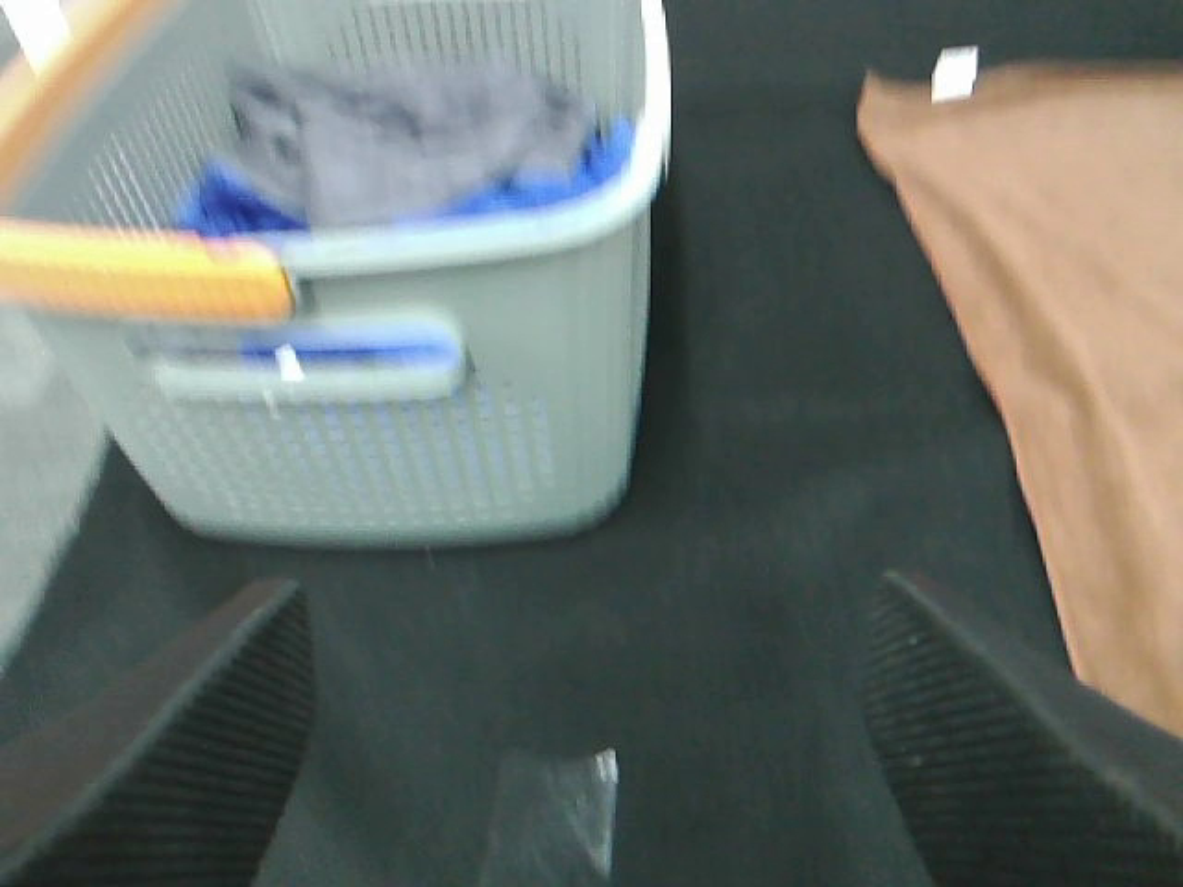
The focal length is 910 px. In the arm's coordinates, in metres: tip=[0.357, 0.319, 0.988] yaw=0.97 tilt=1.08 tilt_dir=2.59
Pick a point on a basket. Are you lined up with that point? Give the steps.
Basket: pixel (372, 370)
Where the gripper would land, going straight down: below the picture
Gap right in the picture ≈ -0.084 m
Gap up in the picture ≈ 0.169 m
Picture right, in the arm's axes = (cos(yaw), sin(yaw)) = (cos(0.97), sin(0.97)) = (0.565, 0.825)
Picture up, in the arm's axes = (-sin(yaw), cos(yaw)) = (-0.825, 0.565)
Move = gap right × picture right + gap up × picture up = -0.084 × (0.565, 0.825) + 0.169 × (-0.825, 0.565) = (-0.187, 0.026) m
Goal = tip + move = (0.357, 0.319) + (-0.187, 0.026) = (0.170, 0.345) m
Distance to move = √((-0.187)² + 0.026²) = 0.189 m
Lined up (within 0.02 m)? 0.189 ≥ 0.02, so no
